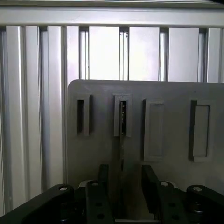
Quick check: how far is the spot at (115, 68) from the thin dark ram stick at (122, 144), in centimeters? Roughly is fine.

8

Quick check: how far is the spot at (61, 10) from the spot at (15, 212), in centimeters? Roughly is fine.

18

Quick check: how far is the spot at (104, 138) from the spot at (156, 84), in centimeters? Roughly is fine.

7

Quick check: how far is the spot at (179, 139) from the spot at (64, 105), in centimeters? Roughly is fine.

12

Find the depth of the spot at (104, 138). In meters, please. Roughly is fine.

0.18

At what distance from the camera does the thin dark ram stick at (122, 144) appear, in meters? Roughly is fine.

0.17

